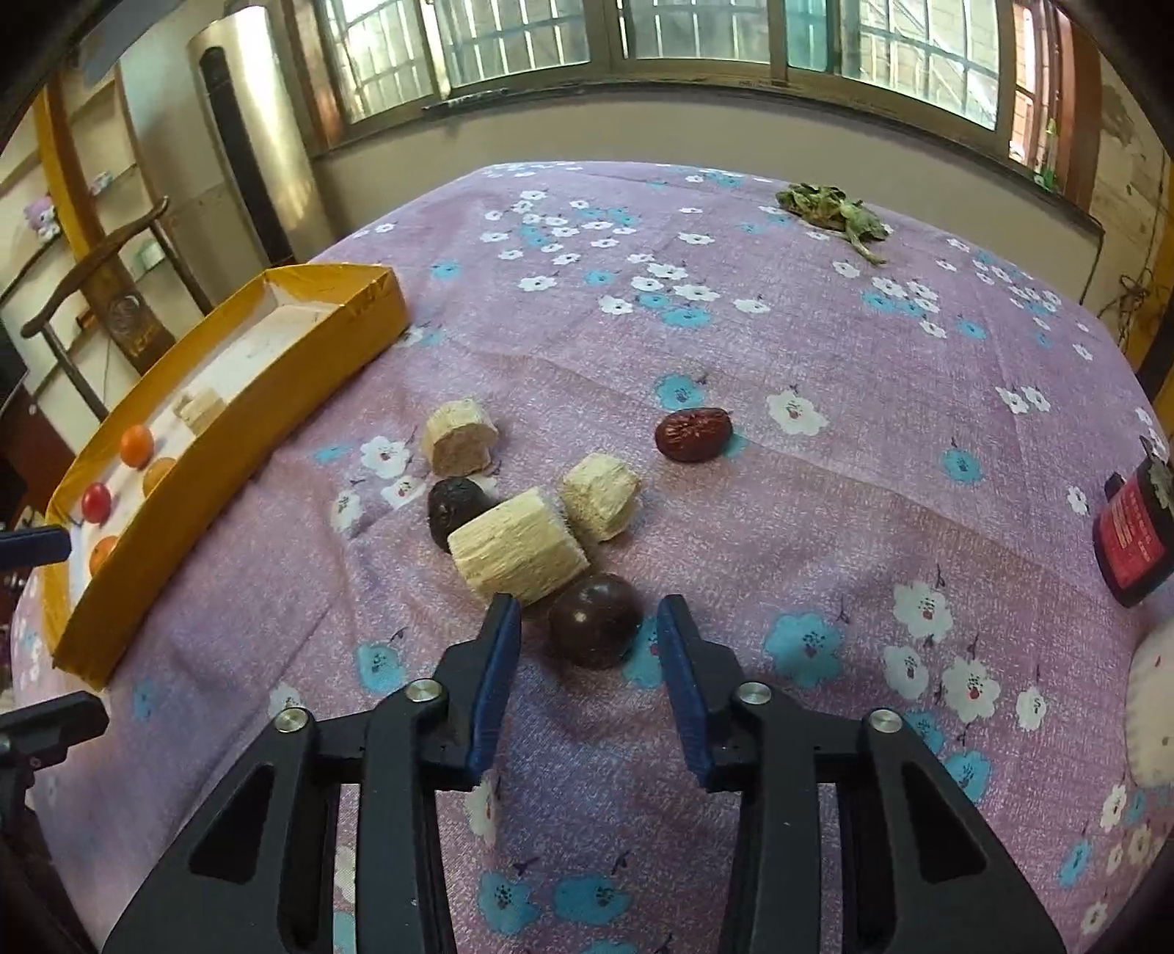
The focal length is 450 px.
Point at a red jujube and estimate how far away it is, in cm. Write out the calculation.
Pixel: (694, 435)
Edge pixels: (654, 439), (732, 433)
Size in the image = sqrt((732 - 654)^2 + (439 - 433)^2) = 78 px
Physical size: about 2.9 cm
Depth = focal length * physical size / size in the image = 450 * 2.9 / 78 = 16.7 cm
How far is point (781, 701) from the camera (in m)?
0.07
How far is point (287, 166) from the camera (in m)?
1.14
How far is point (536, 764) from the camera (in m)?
0.11
